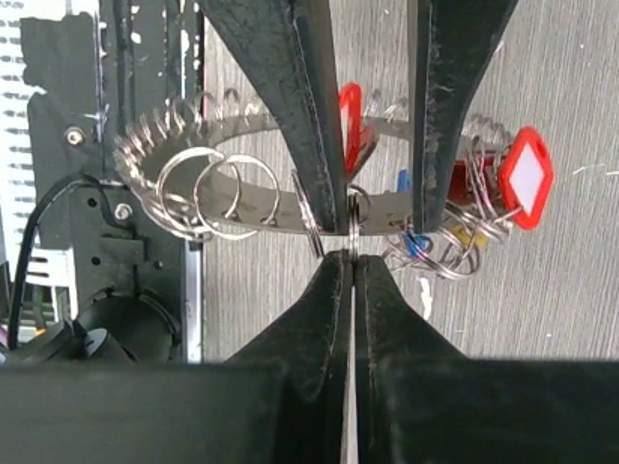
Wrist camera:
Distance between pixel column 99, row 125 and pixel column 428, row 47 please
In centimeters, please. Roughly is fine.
approx. 32 centimeters

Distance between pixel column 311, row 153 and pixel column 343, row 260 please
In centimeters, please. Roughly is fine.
approx. 3 centimeters

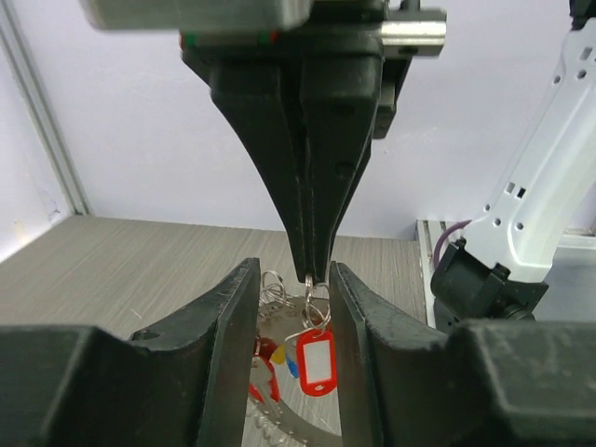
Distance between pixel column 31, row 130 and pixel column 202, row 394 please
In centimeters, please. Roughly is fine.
approx. 84 centimeters

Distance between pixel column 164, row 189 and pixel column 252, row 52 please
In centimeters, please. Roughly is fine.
approx. 70 centimeters

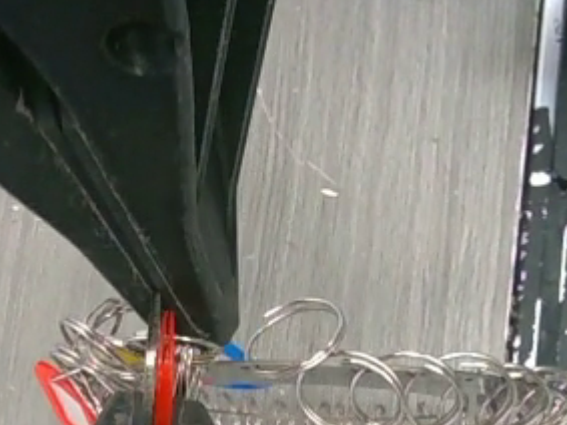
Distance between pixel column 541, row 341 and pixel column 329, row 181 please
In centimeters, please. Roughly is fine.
approx. 14 centimeters

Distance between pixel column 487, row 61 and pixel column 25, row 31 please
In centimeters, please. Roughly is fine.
approx. 39 centimeters

